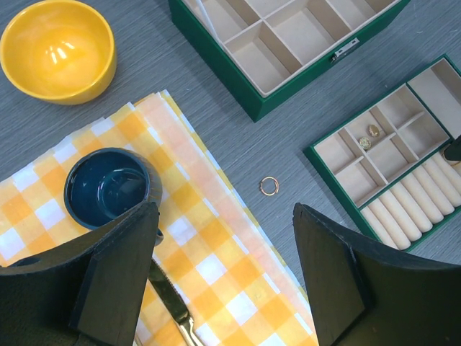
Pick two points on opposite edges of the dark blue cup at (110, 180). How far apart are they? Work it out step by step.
Actual size ≈ 7.9 cm
Edge pixels: (67, 208), (143, 160)
Size in the image = √((143 − 67)² + (208 − 160)²) = 90 px
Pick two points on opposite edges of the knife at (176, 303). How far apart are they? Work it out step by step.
Actual size ≈ 1.8 cm
Edge pixels: (167, 309), (182, 300)
Size in the image = √((182 − 167)² + (309 − 300)²) = 17 px
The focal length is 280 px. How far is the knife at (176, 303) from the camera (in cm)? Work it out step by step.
Distance = focal length × actual size ÷ size in the image = 280 × 1.8 ÷ 17 = 29.6 cm
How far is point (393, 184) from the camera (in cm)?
31.4
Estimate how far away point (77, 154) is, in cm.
31.5
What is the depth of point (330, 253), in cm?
9.6
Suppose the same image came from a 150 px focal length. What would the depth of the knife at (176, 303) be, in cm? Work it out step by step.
Distance = focal length × actual size ÷ size in the image = 150 × 1.8 ÷ 17 = 15.9 cm
